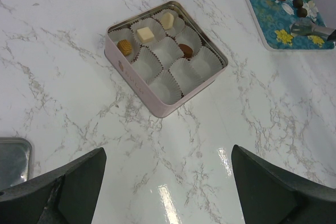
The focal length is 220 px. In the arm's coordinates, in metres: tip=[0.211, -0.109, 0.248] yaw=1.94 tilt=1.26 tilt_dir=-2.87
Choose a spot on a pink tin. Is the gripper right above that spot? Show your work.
Pink tin: pixel (138, 87)
Spot straight below the gripper: (126, 187)
Gap right in the picture: about 0.006 m
Gap up in the picture: about 0.169 m
Picture right, in the arm's axes = (cos(yaw), sin(yaw)) = (cos(1.94), sin(1.94)) = (-0.361, 0.933)
Picture up, in the arm's axes = (-sin(yaw), cos(yaw)) = (-0.933, -0.361)
Move = gap right * picture right + gap up * picture up = 0.006 * (-0.361, 0.933) + 0.169 * (-0.933, -0.361) = (-0.160, -0.055) m
Goal = tip + move = (0.211, -0.109) + (-0.160, -0.055) = (0.051, -0.164) m
Length of the move = sqrt((-0.160)^2 + (-0.055)^2) = 0.169 m
Lined up (within 0.02 m)? 0.169 >= 0.02, so no
